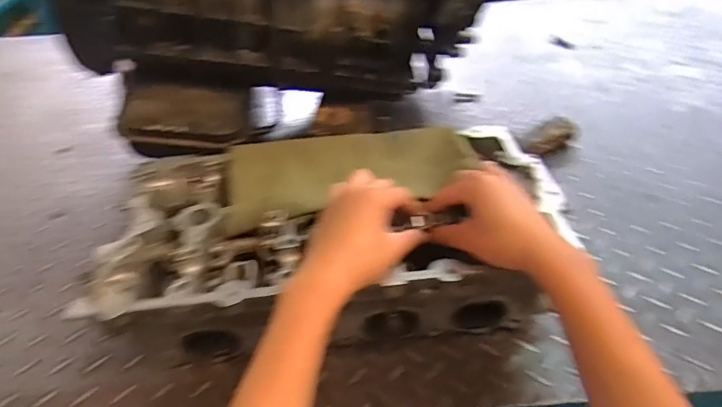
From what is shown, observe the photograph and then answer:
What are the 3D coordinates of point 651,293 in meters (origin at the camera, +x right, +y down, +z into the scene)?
(0.333, 0.103, 0.568)

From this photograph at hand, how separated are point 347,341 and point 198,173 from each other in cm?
26.1

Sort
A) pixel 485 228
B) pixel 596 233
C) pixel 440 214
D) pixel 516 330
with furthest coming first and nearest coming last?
pixel 596 233 > pixel 516 330 > pixel 440 214 > pixel 485 228

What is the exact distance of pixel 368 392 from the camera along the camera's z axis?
0.492m

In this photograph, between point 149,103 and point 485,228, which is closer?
point 485,228

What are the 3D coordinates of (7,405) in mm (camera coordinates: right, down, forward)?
(-356, 203, 491)

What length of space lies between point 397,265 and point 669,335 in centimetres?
32.3

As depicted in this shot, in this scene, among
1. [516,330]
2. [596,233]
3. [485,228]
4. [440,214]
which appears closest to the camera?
[485,228]

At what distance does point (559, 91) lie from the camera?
37.08 inches

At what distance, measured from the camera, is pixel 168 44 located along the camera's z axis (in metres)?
0.749

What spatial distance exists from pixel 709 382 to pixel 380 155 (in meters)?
0.397

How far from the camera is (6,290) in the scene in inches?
24.14

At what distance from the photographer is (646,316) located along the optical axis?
54.5 centimetres

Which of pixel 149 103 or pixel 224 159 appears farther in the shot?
pixel 149 103

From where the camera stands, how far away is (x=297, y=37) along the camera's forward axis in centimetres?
75.9

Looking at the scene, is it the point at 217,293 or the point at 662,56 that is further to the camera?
the point at 662,56

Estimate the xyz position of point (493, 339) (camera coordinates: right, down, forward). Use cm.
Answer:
(14.1, 14.4, 52.6)

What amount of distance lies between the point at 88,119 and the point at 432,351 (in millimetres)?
781

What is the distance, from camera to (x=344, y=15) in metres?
0.754

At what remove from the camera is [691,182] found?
2.315 feet

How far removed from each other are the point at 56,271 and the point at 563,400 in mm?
621

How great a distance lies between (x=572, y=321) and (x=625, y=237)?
1.100ft

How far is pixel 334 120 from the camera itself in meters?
0.810
